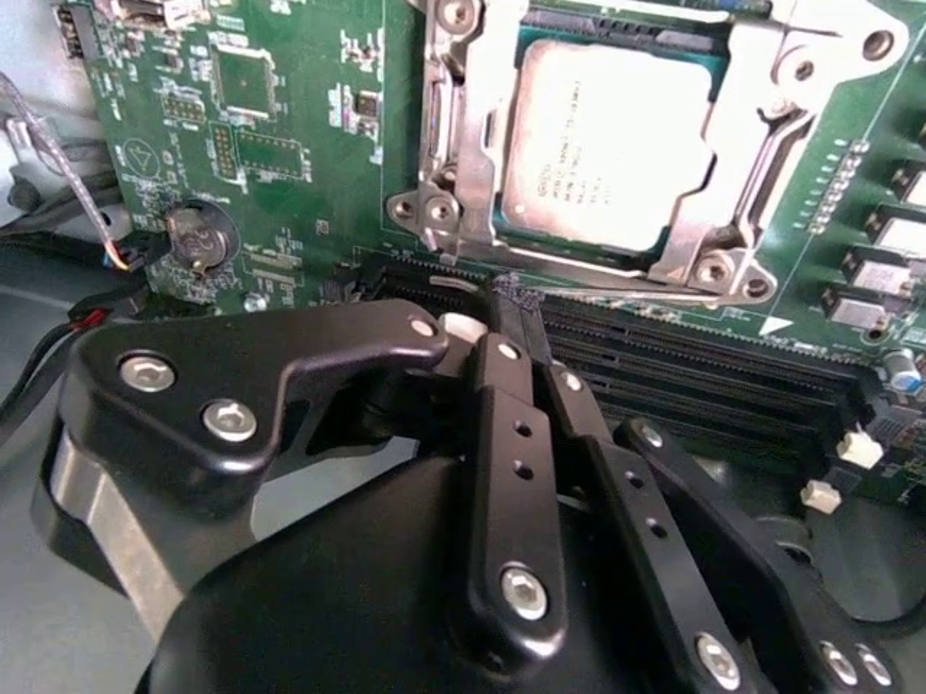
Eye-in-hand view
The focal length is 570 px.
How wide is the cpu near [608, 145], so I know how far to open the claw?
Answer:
Probably around 4.4 centimetres.
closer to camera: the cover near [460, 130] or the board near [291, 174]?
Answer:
The closer one is the cover.
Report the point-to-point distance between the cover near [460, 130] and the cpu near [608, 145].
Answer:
Straight line: 3.4 centimetres.
